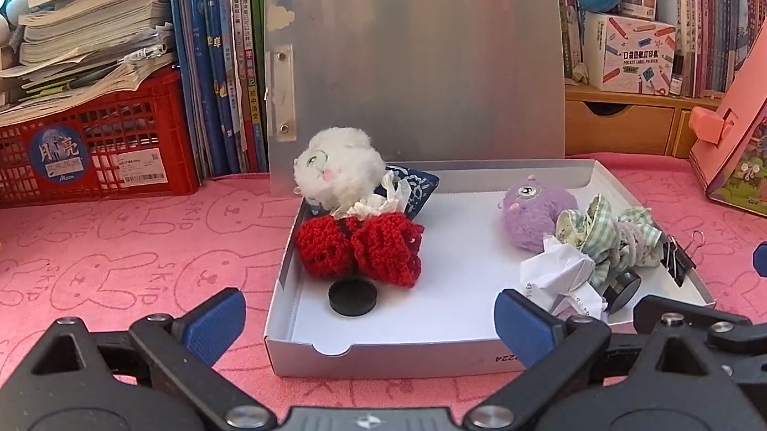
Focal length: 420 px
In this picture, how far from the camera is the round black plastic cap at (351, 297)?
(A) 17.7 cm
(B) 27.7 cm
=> (B)
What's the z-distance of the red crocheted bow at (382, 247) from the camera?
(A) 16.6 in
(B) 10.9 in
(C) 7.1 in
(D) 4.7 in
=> (B)
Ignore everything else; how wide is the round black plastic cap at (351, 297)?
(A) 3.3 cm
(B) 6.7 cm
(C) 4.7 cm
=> (A)
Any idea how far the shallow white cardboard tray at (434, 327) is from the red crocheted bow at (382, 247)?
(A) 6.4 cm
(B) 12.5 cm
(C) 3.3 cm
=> (A)
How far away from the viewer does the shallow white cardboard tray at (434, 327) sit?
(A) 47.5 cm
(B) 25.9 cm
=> (B)
